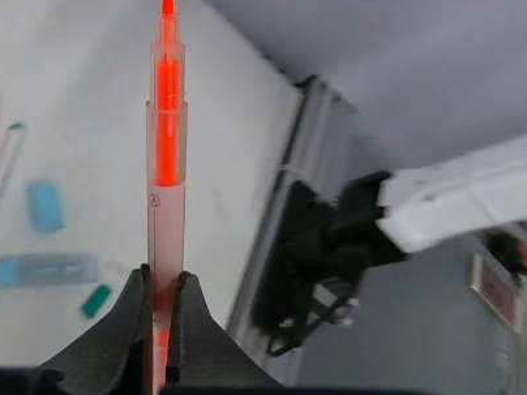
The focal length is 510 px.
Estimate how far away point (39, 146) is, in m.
0.448
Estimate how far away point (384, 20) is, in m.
0.635
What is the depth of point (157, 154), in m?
0.118
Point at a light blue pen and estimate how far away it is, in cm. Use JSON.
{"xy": [37, 269], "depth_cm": 40.8}
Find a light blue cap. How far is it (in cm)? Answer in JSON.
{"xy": [45, 204], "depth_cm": 42.3}
